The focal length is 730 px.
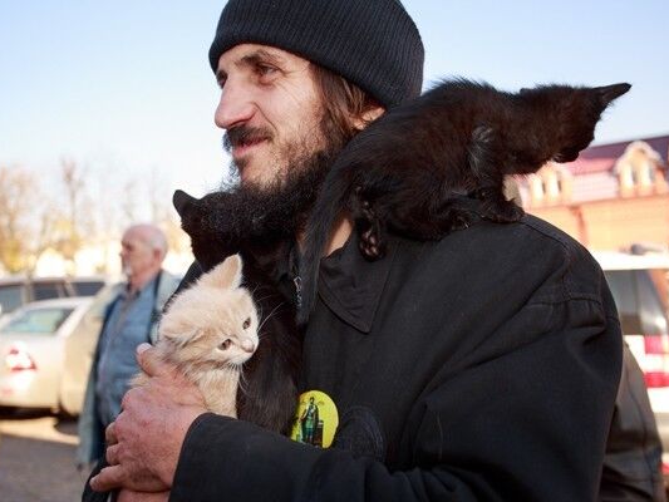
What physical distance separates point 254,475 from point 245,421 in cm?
25

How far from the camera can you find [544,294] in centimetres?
144

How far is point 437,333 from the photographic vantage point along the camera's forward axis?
1461 millimetres

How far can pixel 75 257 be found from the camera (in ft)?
177

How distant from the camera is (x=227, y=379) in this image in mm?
1828

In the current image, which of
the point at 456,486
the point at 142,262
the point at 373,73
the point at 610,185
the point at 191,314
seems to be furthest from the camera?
the point at 610,185

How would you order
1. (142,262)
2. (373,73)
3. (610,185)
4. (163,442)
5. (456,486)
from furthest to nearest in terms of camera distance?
(610,185), (142,262), (373,73), (163,442), (456,486)

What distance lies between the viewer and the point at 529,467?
1.25m

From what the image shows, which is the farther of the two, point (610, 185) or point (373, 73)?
point (610, 185)

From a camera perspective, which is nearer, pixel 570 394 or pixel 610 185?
pixel 570 394

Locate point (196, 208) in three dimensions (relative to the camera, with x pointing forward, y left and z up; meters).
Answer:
(2.23, 0.42, 0.13)

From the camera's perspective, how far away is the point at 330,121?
214cm

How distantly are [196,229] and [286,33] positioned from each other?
65 centimetres

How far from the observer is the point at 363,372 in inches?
59.4

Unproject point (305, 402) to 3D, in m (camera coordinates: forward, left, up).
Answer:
(1.65, 0.07, -0.34)

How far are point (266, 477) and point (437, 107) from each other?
1.20 meters

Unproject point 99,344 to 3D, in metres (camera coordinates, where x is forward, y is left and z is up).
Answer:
(6.13, 1.97, -0.78)

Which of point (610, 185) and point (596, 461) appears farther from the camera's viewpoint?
point (610, 185)

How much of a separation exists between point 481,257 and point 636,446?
29.4 inches

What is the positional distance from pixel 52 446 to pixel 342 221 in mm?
8694

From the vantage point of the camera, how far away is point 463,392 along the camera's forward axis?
1.34 metres

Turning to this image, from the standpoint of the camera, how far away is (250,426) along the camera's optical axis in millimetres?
1460

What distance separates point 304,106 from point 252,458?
42.9 inches
